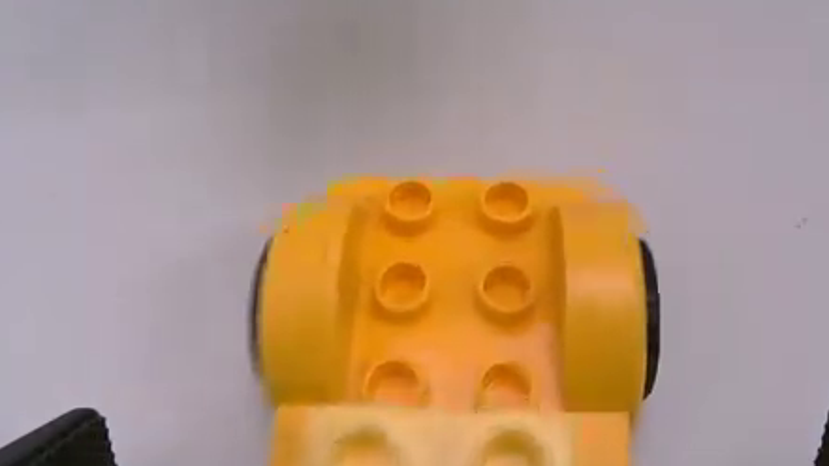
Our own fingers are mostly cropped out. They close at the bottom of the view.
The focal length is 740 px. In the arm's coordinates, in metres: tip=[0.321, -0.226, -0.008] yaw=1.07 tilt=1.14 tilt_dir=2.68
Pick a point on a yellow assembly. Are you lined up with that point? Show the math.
Yellow assembly: at (457, 331)
Spot straight below the gripper: (467, 446)
Error right in the image ≈ -0.003 m
Error up in the image ≈ 0.019 m
Image right, in the arm's axes = (cos(yaw), sin(yaw)) = (cos(1.07), sin(1.07)) = (0.480, 0.877)
Image up, in the arm's axes = (-sin(yaw), cos(yaw)) = (-0.877, 0.480)
Move = error right * image right + error up * image up = -0.003 * (0.480, 0.877) + 0.019 * (-0.877, 0.480) = (-0.018, 0.006) m
Goal = tip + move = (0.321, -0.226) + (-0.018, 0.006) = (0.303, -0.220) m
Length of the move = sqrt((-0.018)^2 + 0.006^2) = 0.019 m
Lined up (within 0.02 m)? 0.019 < 0.02, so yes
